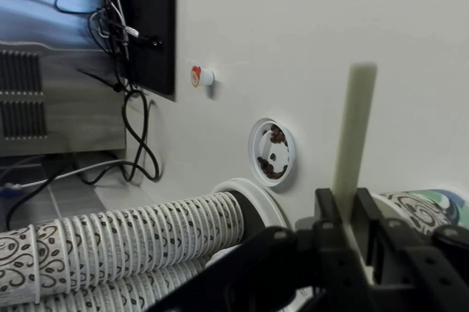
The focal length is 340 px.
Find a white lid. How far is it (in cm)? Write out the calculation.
Pixel: (271, 149)
Endpoints: (272, 119), (272, 186)
Size in the image = 186 - 119 = 67 px
Actual size ~ 9.4 cm
Distance from the camera = focal length * actual size / size in the image = 340 * 9.4 / 67 = 47.7 cm
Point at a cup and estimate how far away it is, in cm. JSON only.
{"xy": [431, 208], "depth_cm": 23.6}
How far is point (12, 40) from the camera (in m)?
0.81
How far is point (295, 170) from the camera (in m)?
0.46
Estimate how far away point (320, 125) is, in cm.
40.9
